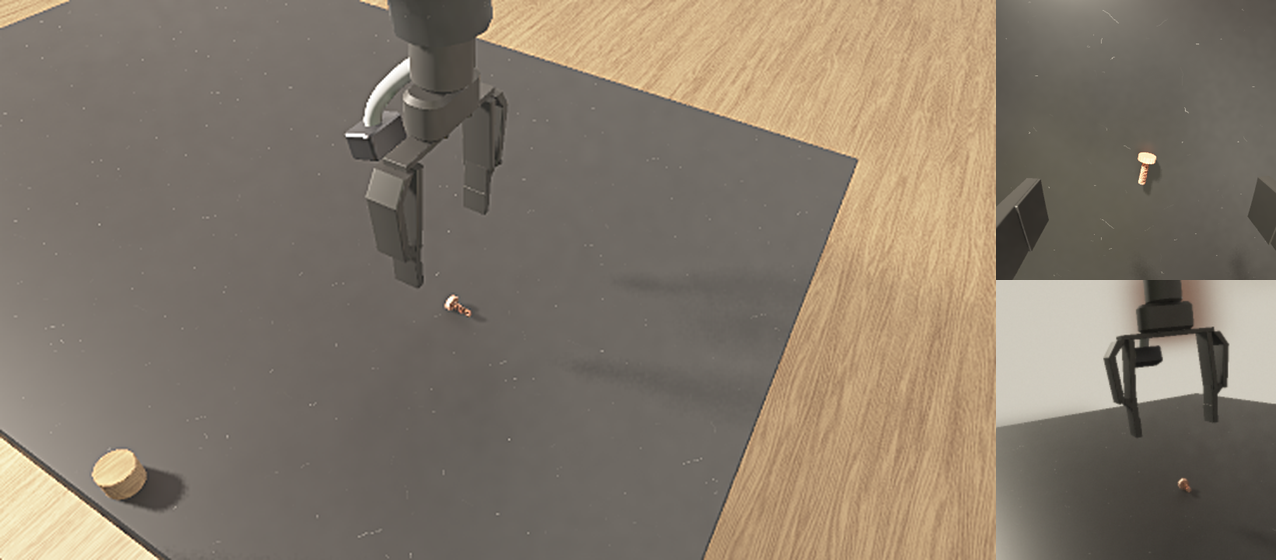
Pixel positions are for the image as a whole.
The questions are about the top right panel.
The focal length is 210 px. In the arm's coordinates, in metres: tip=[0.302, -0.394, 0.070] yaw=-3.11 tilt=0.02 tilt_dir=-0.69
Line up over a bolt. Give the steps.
Bolt: pixel (1146, 161)
Where the gripper would land: (1145, 149)
Offset right in the image ≈ 0.001 m
Offset up in the image ≈ -0.005 m
Image right, in the arm's axes = (cos(yaw), sin(yaw)) = (cos(-3.11), sin(-3.11)) = (-1.000, -0.032)
Image up, in the arm's axes = (-sin(yaw), cos(yaw)) = (0.032, -1.000)
Move = offset right × image right + offset up × image up = 0.001 × (-1.000, -0.032) + (-0.005) × (0.032, -1.000) = (-0.001, 0.005) m
Target = tip + move = (0.302, -0.394) + (-0.001, 0.005) = (0.301, -0.389) m
Distance to move = √((-0.001)² + 0.005²) = 0.005 m
Lined up before moving (within 0.02 m)? 0.005 < 0.02, so yes
